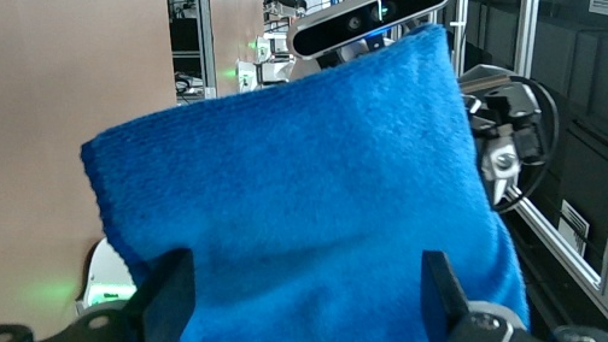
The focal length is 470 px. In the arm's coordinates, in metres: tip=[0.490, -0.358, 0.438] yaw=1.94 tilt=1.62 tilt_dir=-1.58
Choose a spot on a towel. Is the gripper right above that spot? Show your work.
Towel: at (308, 212)
Spot straight below the gripper: (307, 285)
Gap right in the picture ≈ -0.009 m
Gap up in the picture ≈ -0.026 m, after correcting for the viewing angle (in raw pixels, the point is above the landing spot)
Picture right, in the arm's axes = (cos(yaw), sin(yaw)) = (cos(1.94), sin(1.94)) = (-0.361, 0.933)
Picture up, in the arm's axes = (-sin(yaw), cos(yaw)) = (-0.933, -0.361)
Move = gap right × picture right + gap up × picture up = -0.009 × (-0.361, 0.933) + (-0.026) × (-0.933, -0.361) = (0.028, 0.001) m
New position = tip + move = (0.490, -0.358) + (0.028, 0.001) = (0.518, -0.357) m
Distance to move = √(0.028² + 0.001²) = 0.028 m
Lined up (within 0.02 m)? 0.028 ≥ 0.02, so no
